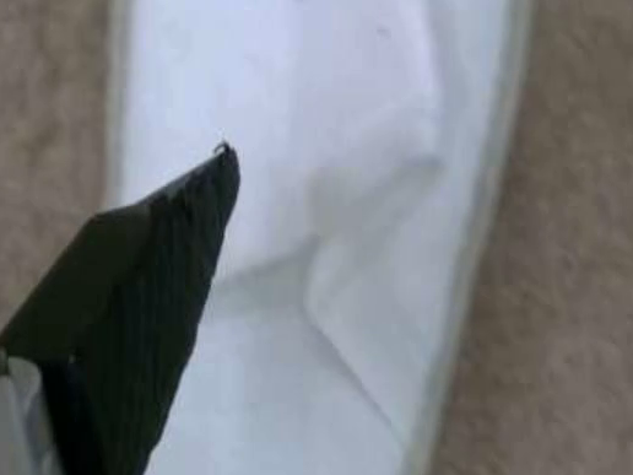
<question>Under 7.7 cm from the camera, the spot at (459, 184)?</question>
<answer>No.</answer>
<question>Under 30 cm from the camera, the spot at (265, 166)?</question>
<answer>Yes.</answer>
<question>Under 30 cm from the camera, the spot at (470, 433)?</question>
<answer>Yes.</answer>
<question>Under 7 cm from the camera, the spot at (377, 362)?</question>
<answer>No.</answer>
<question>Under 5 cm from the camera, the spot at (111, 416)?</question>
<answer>No.</answer>
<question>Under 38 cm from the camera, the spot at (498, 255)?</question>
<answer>Yes.</answer>
